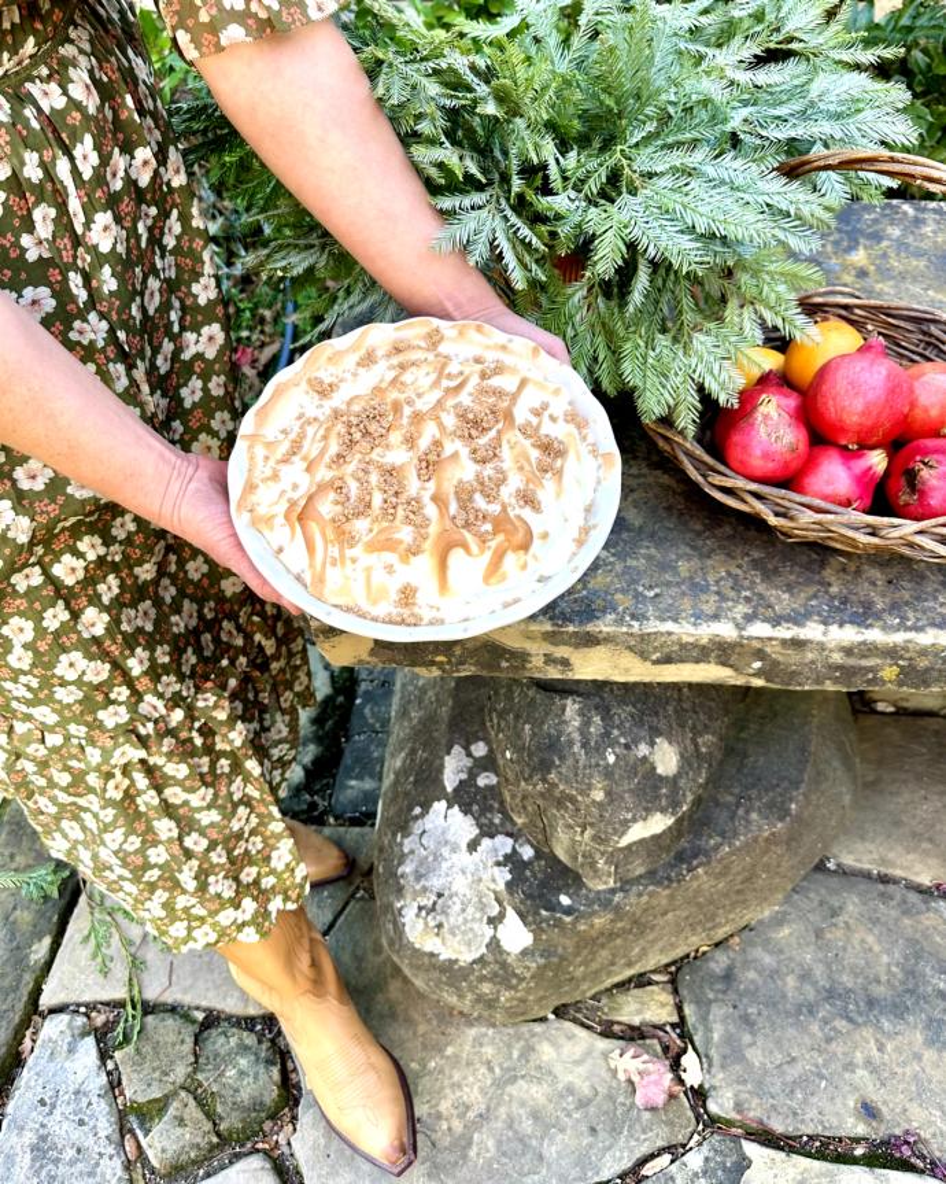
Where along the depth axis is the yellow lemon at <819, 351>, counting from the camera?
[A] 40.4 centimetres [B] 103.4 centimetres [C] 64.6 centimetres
B
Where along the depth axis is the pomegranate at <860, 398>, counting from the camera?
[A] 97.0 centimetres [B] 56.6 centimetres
A
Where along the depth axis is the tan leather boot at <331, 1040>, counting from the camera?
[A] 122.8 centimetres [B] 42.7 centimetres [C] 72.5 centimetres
A
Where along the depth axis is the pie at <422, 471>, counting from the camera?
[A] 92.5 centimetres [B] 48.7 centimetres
A
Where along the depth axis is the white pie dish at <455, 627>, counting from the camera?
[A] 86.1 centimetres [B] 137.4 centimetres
A
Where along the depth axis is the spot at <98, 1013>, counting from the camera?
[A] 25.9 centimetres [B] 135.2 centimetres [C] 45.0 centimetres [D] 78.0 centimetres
B
